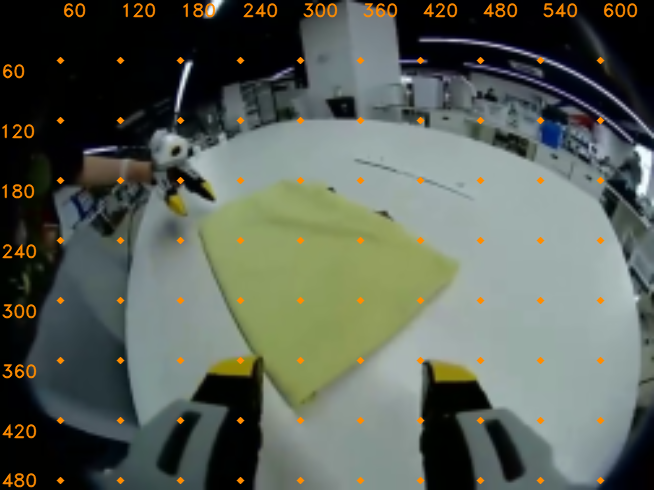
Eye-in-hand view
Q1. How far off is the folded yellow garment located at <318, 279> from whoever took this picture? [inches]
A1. 8.5 inches

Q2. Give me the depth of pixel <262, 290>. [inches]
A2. 8.4 inches

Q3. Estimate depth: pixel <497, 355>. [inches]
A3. 5.2 inches

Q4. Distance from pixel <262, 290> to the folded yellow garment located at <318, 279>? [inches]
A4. 2.3 inches

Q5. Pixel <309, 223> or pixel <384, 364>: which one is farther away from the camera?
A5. Pixel <309, 223>

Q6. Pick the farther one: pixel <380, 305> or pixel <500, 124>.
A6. Pixel <500, 124>

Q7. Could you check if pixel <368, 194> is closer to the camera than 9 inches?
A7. No

